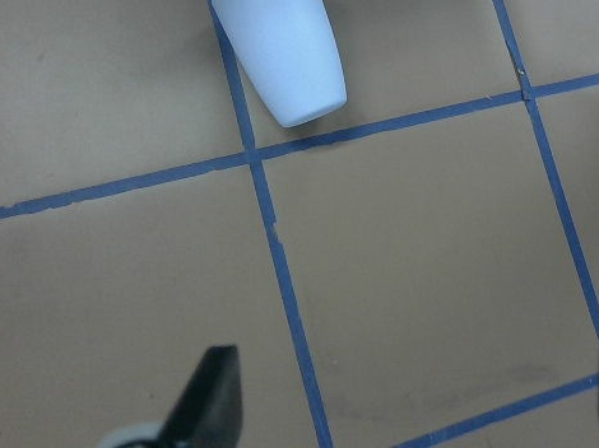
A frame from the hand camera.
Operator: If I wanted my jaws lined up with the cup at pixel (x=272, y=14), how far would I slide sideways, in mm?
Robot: left: 83
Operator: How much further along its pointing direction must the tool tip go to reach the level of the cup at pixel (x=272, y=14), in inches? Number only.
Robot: 10.3
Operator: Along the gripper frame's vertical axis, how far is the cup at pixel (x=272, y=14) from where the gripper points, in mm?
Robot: up: 121
